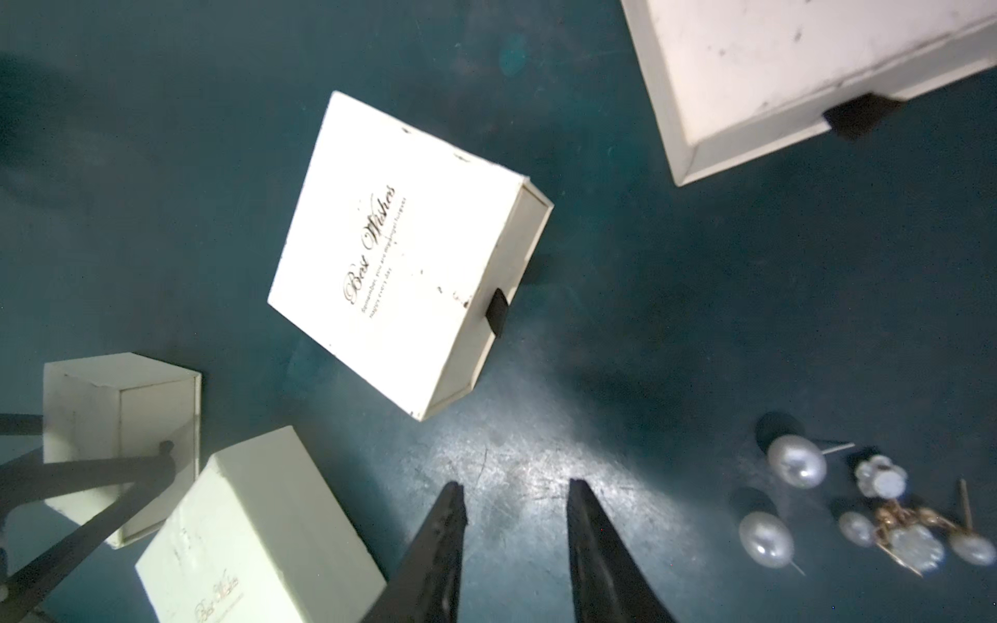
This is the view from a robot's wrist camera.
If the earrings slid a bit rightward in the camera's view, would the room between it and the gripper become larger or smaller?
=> Larger
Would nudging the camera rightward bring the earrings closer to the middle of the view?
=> Yes
